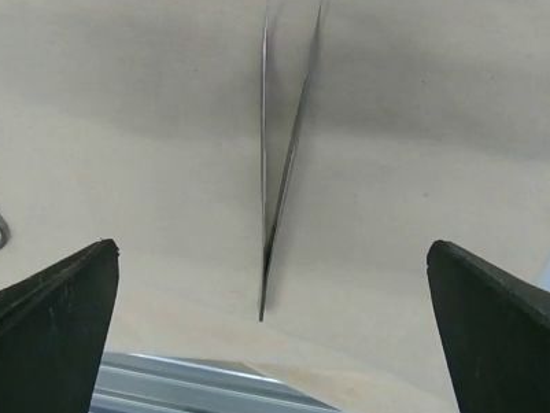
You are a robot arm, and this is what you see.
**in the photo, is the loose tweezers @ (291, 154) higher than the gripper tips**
yes

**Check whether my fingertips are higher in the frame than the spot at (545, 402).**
yes

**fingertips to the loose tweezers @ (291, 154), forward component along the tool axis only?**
0.052 m

